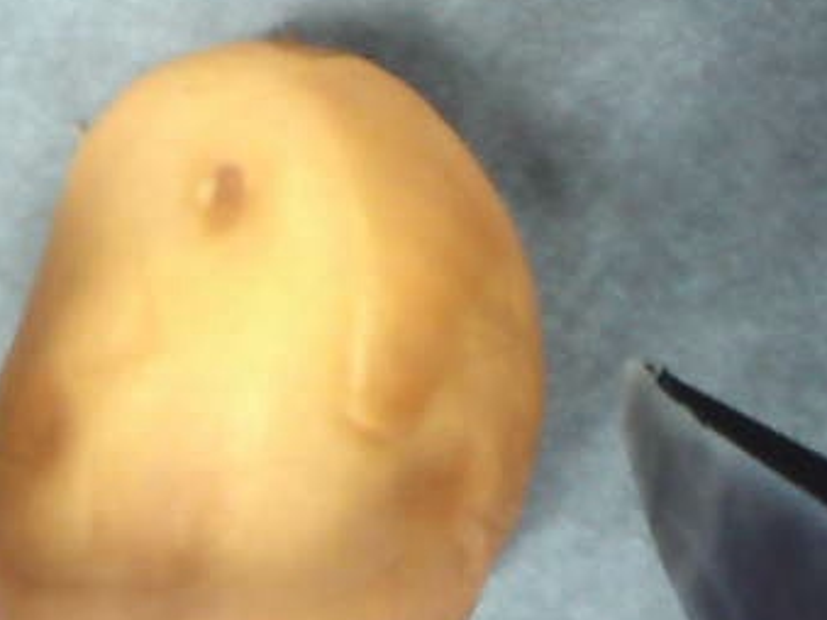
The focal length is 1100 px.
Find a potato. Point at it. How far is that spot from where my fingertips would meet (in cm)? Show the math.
Where the fingertips would meet: pixel (268, 387), depth ~ 13.4 cm
Potato: pixel (257, 447), depth ~ 10.5 cm
Forward = object depth - fingertip depth = 10.5 - 13.4 = -2.9 cm
Right of the fingertips ~ -0.1 cm
Down from the fingertips ~ 0.0 cm
Distance = sqrt(forward**2 + right**2 + down**2) = sqrt((-2.9)**2 + (-0.1)**2 + 0.0**2) = 2.9 cm
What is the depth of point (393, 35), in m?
0.154
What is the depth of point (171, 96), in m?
0.120
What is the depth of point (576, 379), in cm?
15.8
